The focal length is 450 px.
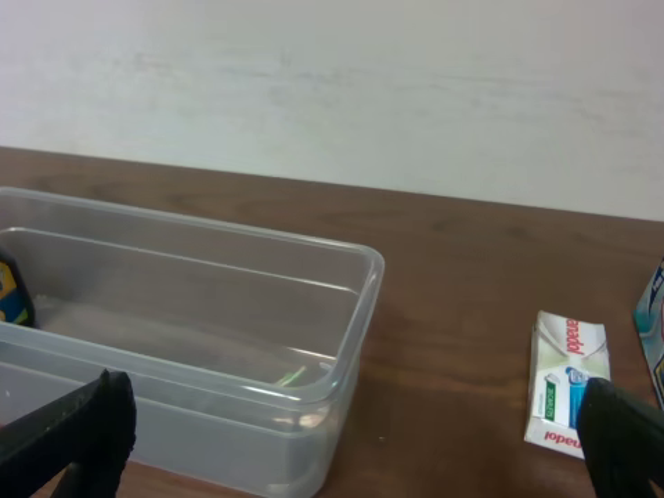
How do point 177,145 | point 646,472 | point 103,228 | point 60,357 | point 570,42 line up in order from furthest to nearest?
1. point 177,145
2. point 570,42
3. point 103,228
4. point 60,357
5. point 646,472

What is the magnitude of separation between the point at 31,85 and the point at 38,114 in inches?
1.66

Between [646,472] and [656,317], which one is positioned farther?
[656,317]

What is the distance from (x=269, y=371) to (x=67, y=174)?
0.48m

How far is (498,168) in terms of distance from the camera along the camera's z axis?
22.51 inches

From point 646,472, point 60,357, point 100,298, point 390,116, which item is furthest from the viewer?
point 390,116

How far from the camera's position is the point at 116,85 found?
64.0cm

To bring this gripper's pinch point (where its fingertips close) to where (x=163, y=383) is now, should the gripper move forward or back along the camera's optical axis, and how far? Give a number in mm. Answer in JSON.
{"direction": "forward", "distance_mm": 118}

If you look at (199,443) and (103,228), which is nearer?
(199,443)

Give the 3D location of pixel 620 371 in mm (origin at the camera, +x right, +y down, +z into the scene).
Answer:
(223, 95, 333)

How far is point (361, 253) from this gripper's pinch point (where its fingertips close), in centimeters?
20.0

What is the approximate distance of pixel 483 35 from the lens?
0.50 meters

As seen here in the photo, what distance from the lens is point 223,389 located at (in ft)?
0.67

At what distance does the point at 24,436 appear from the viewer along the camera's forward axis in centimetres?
6.8

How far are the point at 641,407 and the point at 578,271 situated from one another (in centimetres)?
42.9

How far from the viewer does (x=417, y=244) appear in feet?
1.62

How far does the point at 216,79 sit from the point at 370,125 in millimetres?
213

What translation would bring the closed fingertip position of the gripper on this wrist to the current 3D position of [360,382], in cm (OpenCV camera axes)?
(1.6, 6.2, 22.8)

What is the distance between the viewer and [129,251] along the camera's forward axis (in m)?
0.35

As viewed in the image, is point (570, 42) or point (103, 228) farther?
point (570, 42)

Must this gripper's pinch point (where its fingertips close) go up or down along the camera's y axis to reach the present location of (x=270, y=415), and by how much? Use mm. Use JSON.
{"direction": "down", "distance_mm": 42}

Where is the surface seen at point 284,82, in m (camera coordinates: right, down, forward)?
(-0.061, -0.216, 0.583)

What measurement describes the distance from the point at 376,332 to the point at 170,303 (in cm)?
16.8

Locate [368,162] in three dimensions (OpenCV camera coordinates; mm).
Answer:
(51, -118, 610)

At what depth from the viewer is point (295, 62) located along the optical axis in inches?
22.33

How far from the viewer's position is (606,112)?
20.05 inches

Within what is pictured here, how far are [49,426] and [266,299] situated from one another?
26.5 cm
